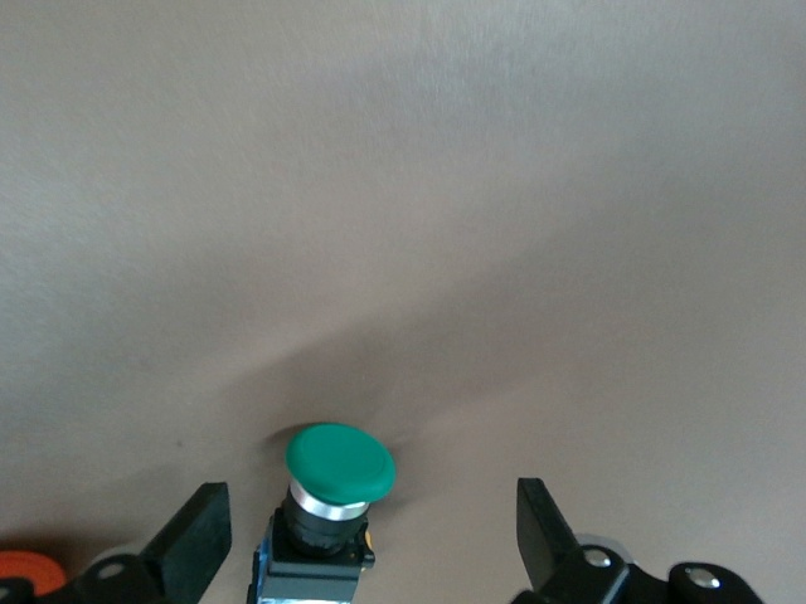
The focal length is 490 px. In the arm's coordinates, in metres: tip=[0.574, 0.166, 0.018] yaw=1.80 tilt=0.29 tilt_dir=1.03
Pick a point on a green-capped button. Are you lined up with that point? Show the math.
Green-capped button: pixel (336, 466)
Where the gripper would land: (376, 491)
Offset right in the image: about -0.012 m
Offset up in the image: about 0.008 m
Image right, in the arm's axes = (cos(yaw), sin(yaw)) = (cos(1.80), sin(1.80)) = (-0.227, 0.974)
Image up, in the arm's axes = (-sin(yaw), cos(yaw)) = (-0.974, -0.227)
Move = offset right * image right + offset up * image up = -0.012 * (-0.227, 0.974) + 0.008 * (-0.974, -0.227) = (-0.005, -0.014) m
Target = tip + move = (0.574, 0.166) + (-0.005, -0.014) = (0.569, 0.152) m
Length of the move = sqrt((-0.005)^2 + (-0.014)^2) = 0.015 m
Lined up (within 0.02 m)? 0.015 < 0.02, so yes
